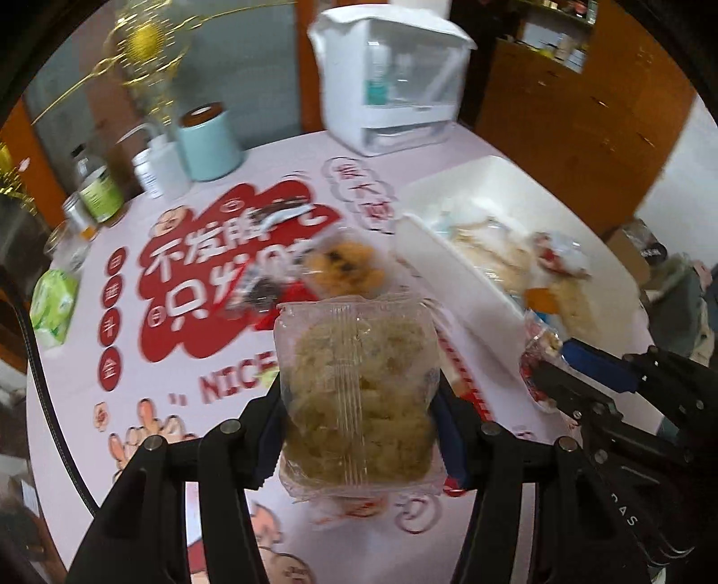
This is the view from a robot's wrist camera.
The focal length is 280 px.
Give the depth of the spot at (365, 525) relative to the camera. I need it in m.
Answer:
around 0.197 metres
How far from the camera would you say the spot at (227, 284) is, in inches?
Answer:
around 12.7 inches
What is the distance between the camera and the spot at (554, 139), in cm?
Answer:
around 120.4 centimetres
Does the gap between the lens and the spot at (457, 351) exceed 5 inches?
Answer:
yes
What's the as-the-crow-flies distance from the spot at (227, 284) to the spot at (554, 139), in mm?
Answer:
around 1986 millimetres
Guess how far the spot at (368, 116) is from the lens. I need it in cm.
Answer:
around 38.0 centimetres
